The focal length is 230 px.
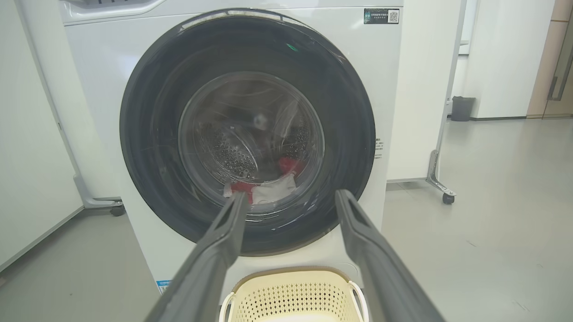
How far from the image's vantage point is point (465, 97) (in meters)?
2.497

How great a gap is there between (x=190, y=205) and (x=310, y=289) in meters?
0.346

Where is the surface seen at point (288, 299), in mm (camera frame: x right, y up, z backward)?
(6, -340, -540)

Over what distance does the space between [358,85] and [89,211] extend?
1.236 m

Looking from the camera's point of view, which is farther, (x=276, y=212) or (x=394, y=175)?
(x=394, y=175)

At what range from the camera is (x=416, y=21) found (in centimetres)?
87.0

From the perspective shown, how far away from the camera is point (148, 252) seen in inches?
20.93

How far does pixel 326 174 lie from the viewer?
0.470m

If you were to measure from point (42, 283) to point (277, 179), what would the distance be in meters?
0.779

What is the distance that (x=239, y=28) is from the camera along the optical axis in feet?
1.175

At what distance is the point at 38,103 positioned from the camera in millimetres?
801

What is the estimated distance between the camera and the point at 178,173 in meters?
0.462

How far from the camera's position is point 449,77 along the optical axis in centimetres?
95.0

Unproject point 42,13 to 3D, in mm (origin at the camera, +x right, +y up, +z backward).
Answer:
(-844, 513, -753)

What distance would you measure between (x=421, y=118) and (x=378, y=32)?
77.3 centimetres

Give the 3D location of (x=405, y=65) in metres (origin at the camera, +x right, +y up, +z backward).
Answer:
(0.490, 0.391, -0.941)

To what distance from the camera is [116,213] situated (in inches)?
38.97

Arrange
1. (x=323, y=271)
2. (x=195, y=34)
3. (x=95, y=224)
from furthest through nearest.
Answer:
1. (x=95, y=224)
2. (x=323, y=271)
3. (x=195, y=34)

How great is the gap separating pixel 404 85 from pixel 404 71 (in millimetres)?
54

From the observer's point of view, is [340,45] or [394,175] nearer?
[340,45]

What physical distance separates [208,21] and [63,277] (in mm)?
857

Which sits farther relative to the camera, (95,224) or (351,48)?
(95,224)

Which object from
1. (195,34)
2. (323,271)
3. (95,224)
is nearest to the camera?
(195,34)
